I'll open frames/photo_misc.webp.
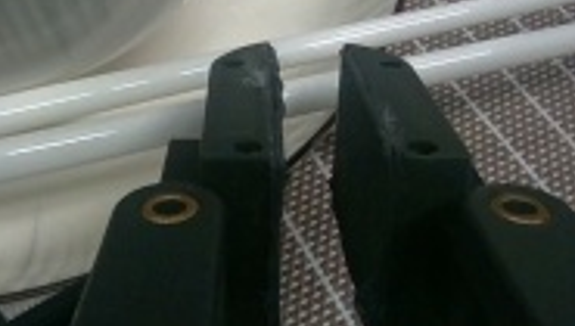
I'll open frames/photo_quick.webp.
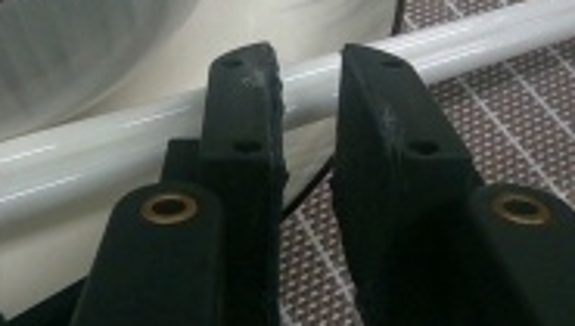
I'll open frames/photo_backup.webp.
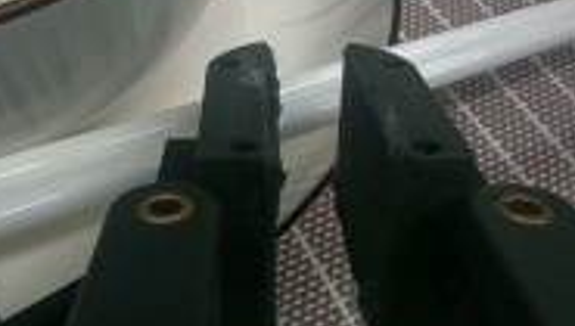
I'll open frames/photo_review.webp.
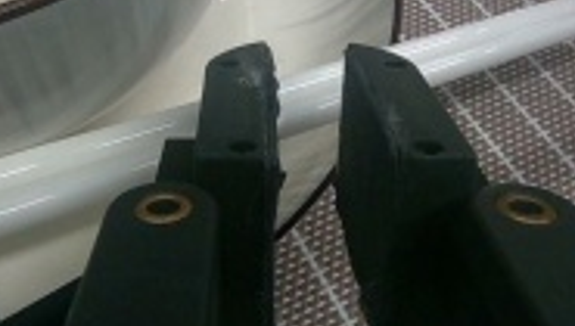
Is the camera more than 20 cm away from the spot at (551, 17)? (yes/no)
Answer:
no
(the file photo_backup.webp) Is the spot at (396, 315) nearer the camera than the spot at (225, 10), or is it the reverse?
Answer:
the spot at (396, 315)
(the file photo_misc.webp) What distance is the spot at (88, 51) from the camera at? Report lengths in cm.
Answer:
10.1 cm
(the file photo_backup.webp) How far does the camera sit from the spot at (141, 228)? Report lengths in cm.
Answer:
6.7 cm
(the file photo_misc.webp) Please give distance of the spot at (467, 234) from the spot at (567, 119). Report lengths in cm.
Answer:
9.7 cm
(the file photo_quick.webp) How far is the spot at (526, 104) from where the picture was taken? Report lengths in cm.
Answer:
15.9 cm
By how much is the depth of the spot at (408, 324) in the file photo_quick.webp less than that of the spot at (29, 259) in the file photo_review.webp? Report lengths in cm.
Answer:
4.3 cm
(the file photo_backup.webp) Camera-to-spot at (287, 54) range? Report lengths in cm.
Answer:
15.6 cm
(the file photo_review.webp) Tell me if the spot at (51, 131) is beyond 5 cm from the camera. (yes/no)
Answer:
yes
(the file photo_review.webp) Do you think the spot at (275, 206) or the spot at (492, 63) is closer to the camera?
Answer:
the spot at (275, 206)
